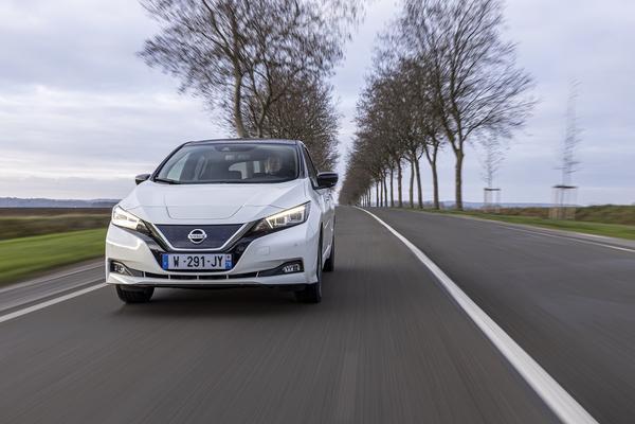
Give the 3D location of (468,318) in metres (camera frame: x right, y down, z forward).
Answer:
(1.31, 0.92, 5.41)

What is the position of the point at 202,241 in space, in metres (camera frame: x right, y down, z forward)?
(-0.98, 0.25, 5.32)

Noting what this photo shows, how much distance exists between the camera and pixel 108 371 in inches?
150

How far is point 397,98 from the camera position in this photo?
154 feet

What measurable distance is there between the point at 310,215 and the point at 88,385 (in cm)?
287

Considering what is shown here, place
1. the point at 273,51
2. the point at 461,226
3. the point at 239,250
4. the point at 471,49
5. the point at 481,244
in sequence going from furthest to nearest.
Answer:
the point at 471,49, the point at 273,51, the point at 461,226, the point at 481,244, the point at 239,250

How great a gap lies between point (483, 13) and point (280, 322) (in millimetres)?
36091

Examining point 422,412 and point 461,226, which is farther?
point 461,226

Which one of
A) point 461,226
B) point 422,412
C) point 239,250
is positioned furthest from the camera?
point 461,226

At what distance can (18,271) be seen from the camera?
28.6 ft

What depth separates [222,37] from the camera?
2922 cm

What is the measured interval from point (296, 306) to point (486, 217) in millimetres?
25609

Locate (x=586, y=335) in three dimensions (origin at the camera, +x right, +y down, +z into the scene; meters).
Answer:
(2.10, 0.96, 4.85)

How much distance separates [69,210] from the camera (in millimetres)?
25984

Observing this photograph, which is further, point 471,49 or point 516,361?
point 471,49

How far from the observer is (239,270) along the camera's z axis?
211 inches

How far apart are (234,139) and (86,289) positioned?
8.22 feet

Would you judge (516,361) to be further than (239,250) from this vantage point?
No

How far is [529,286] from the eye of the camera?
7.34 metres

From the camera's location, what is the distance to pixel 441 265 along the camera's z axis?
9.29 metres

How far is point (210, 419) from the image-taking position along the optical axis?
2.98 meters

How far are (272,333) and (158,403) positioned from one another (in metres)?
1.73

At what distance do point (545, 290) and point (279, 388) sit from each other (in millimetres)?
4513
